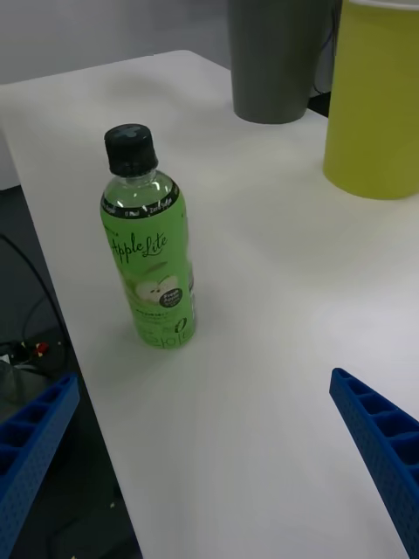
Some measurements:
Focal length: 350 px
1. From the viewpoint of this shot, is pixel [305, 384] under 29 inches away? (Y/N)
Y
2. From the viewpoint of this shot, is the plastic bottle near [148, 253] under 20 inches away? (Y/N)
Y
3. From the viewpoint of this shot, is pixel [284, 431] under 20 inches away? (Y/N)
Y
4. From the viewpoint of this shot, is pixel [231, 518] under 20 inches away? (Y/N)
Y
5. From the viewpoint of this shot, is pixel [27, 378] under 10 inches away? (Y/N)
N
